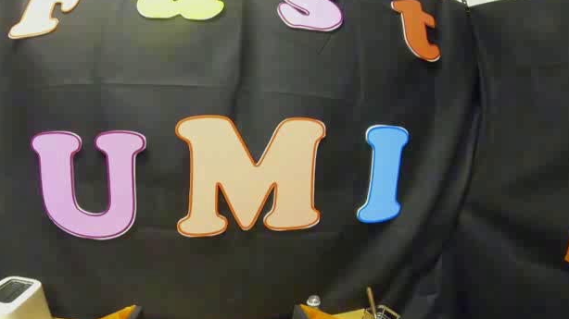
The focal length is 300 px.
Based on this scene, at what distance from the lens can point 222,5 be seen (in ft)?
2.186

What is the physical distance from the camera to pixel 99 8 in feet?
1.935

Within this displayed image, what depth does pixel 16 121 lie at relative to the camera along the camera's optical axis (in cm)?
51.4

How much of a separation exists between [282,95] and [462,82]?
0.644m

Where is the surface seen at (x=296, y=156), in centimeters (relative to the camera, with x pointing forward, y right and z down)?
(68.4, 2.7, -0.7)

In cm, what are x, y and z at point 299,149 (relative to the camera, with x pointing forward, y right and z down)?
(68.7, 3.6, -2.7)

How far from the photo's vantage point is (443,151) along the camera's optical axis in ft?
2.630

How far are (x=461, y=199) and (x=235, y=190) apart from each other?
2.285ft

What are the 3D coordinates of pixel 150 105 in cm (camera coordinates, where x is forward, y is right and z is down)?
(60.7, -29.5, -14.3)

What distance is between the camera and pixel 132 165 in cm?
59.0

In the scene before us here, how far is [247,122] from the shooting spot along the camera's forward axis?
25.99 inches

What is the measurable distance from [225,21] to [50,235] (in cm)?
75.3

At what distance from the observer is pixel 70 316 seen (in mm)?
526

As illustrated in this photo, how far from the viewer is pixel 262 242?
67.1cm

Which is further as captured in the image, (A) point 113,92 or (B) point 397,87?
(B) point 397,87

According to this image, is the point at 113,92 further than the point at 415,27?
No

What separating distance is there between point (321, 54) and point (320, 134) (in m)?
0.240

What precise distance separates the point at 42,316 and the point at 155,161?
1.800 feet

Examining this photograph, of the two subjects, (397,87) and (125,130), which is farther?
(397,87)

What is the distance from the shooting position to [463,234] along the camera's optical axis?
778 mm

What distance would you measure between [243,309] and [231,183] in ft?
1.228
